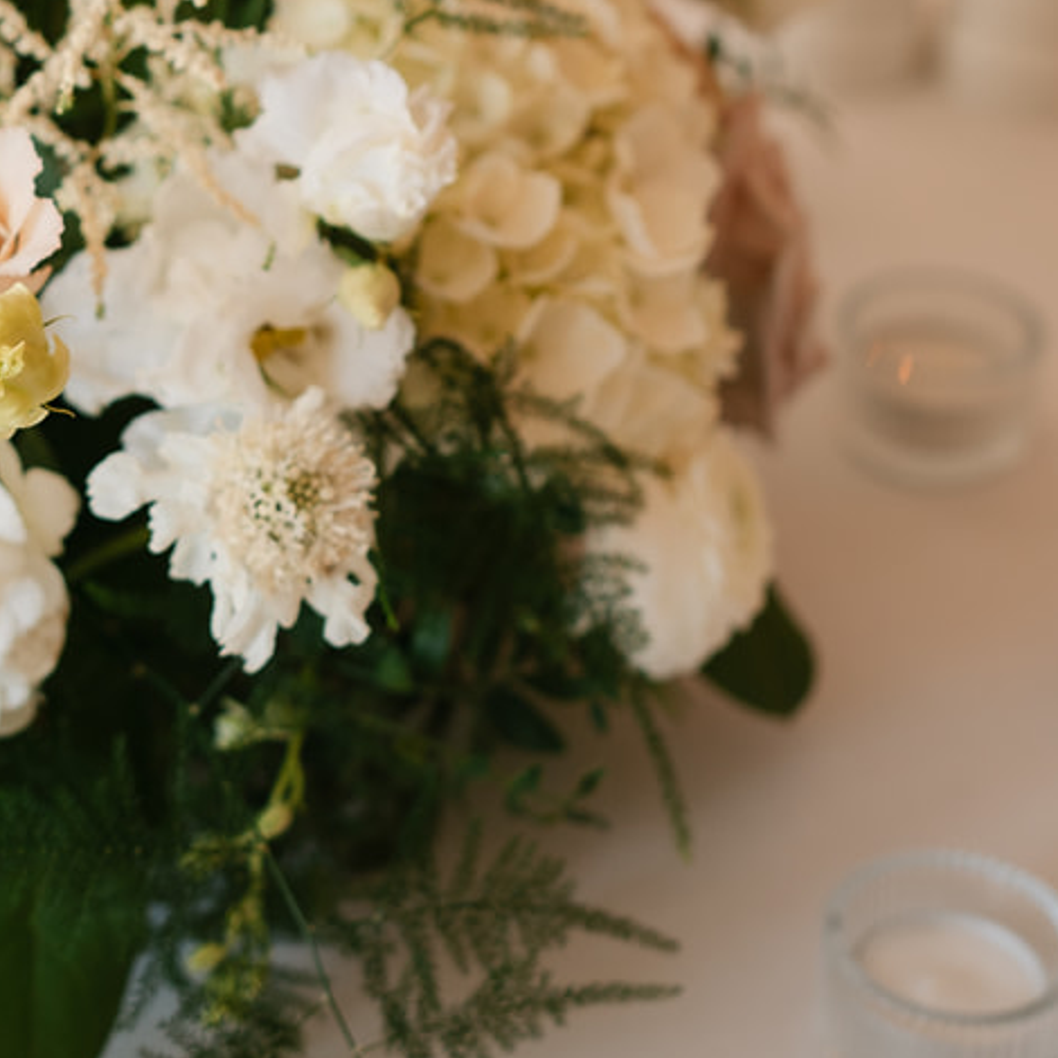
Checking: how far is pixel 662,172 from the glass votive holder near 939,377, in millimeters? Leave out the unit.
180
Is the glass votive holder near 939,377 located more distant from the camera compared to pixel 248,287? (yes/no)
Yes.
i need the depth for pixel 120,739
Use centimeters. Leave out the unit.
96.3
